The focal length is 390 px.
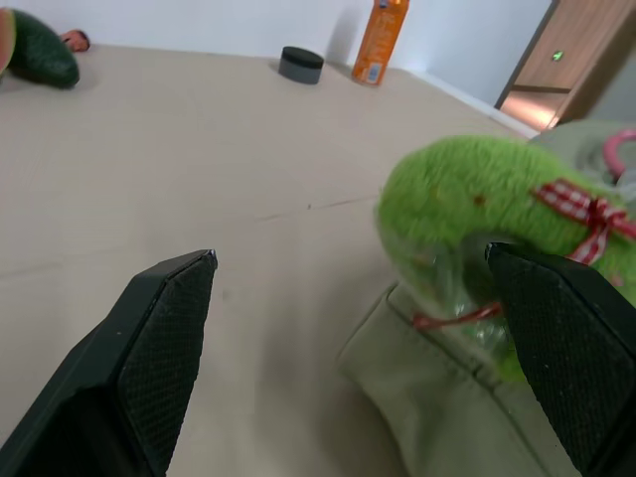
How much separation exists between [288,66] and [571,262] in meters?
0.57

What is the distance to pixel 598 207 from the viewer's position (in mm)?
90

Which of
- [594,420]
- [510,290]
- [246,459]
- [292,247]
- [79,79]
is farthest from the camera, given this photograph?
[79,79]

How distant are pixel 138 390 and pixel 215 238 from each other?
20.6 cm

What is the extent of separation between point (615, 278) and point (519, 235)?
0.02 meters

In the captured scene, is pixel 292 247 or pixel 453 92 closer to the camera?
pixel 292 247

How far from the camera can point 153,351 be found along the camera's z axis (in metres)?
0.07

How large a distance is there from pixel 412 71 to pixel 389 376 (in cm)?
86.0

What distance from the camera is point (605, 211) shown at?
0.09 metres

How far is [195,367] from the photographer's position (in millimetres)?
83

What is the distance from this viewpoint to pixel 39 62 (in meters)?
0.35

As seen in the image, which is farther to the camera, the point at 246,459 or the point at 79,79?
the point at 79,79

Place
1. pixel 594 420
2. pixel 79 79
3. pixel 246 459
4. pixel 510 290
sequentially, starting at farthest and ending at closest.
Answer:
pixel 79 79 → pixel 246 459 → pixel 510 290 → pixel 594 420

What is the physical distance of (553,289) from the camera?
0.243ft

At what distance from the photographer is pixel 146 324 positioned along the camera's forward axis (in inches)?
2.53

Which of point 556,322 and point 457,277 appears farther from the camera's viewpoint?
point 457,277

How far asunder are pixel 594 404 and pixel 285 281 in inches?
7.66

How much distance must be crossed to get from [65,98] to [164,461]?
0.40 metres

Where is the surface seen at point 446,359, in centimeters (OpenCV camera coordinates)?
(4.8, 4.5, 14.7)

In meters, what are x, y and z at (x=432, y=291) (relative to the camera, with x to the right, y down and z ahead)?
(0.034, 0.015, 0.117)

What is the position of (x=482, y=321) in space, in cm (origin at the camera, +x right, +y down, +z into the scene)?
(4.5, 2.3, 10.9)

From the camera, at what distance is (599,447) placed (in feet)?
0.20

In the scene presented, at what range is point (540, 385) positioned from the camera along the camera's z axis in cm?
7.7
